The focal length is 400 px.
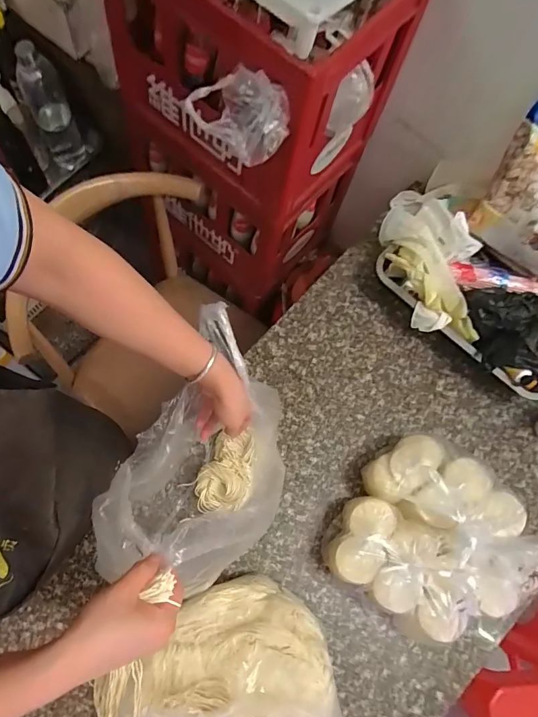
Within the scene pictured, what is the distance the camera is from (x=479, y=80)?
3.094 feet

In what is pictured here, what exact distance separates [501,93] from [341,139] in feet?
1.140

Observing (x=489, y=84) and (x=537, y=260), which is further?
(x=489, y=84)

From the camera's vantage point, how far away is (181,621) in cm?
47.0

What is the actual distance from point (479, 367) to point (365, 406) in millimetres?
210

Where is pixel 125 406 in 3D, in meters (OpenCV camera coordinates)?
(-0.373, 0.135, 0.969)

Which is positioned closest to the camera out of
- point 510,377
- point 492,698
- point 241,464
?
point 241,464

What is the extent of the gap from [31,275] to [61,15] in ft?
2.797

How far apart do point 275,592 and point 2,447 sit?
0.424 m

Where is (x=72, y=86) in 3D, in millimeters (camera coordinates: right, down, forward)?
(-489, -626, 1059)

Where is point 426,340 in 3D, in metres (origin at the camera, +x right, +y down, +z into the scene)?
(0.263, -0.011, 0.777)

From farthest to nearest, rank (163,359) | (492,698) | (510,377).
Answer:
(492,698) → (510,377) → (163,359)

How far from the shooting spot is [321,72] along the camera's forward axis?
60.5 centimetres

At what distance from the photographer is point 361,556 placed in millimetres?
528

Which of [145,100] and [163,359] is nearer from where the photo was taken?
[163,359]

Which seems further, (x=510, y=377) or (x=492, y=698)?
(x=492, y=698)

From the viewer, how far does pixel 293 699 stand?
40.7 cm

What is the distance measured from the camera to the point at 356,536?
54.7 centimetres

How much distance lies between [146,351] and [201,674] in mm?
412

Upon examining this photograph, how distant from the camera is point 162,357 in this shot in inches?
16.57

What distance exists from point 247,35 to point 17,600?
73.2 cm

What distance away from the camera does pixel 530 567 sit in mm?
557

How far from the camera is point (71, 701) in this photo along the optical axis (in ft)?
1.472
